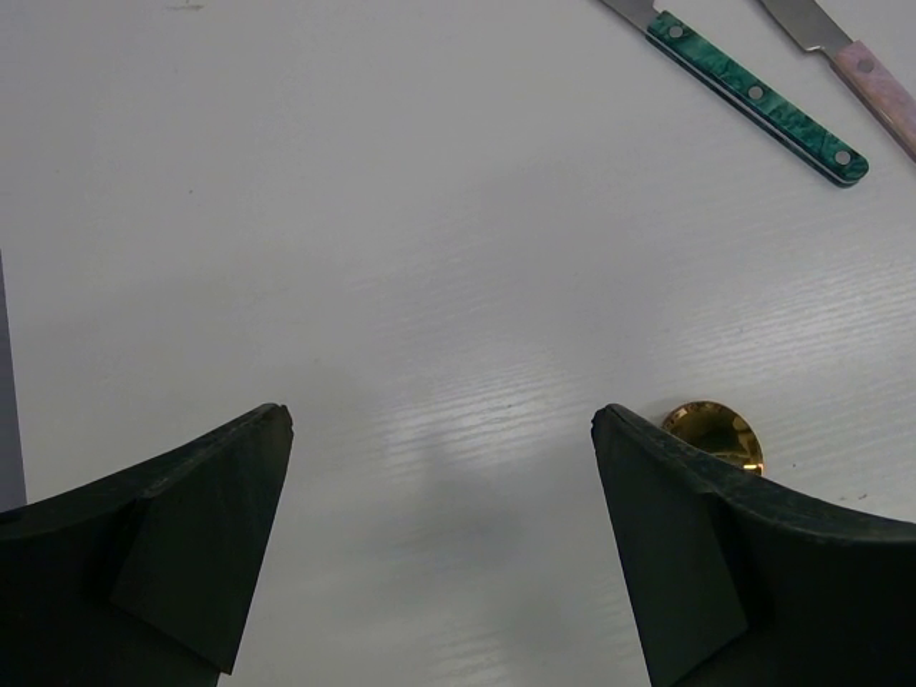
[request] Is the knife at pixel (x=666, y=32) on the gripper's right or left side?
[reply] right
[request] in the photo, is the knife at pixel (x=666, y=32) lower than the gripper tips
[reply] no
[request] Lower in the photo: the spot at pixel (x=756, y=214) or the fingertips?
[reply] the fingertips
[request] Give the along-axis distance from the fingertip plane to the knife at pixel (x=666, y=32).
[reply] 194 mm
